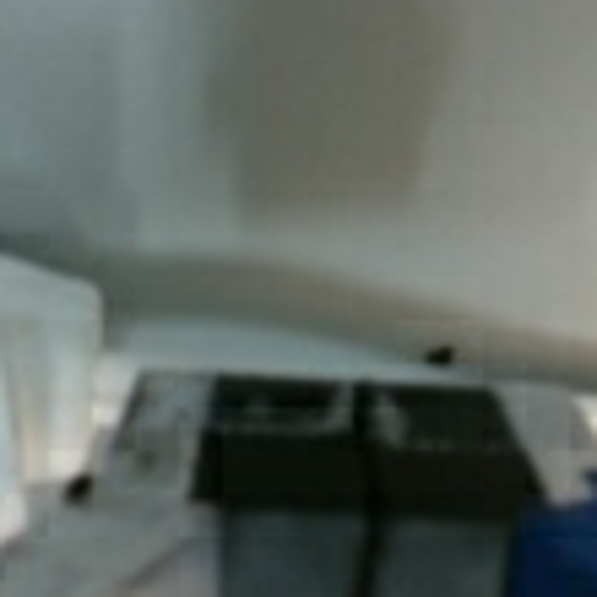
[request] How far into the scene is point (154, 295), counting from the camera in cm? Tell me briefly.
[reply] Around 7.9cm.
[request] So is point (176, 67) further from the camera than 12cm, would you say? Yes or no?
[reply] No.
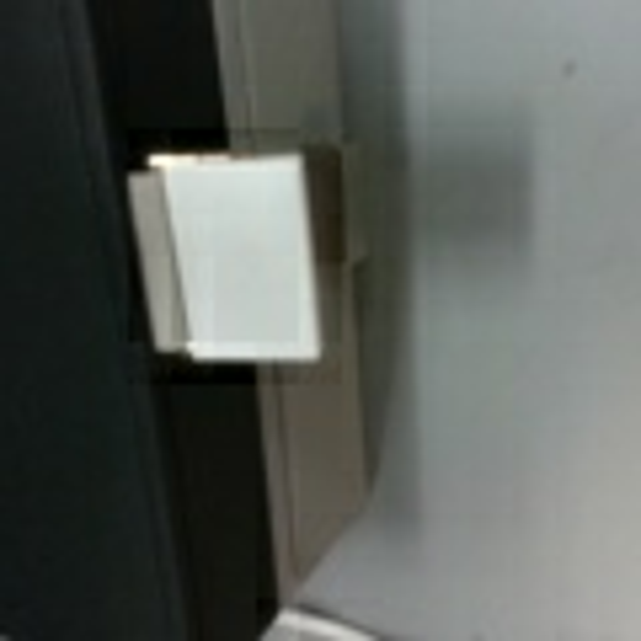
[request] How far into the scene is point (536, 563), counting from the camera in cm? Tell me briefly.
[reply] Around 30.1cm.
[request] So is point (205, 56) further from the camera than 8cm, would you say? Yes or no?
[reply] Yes.
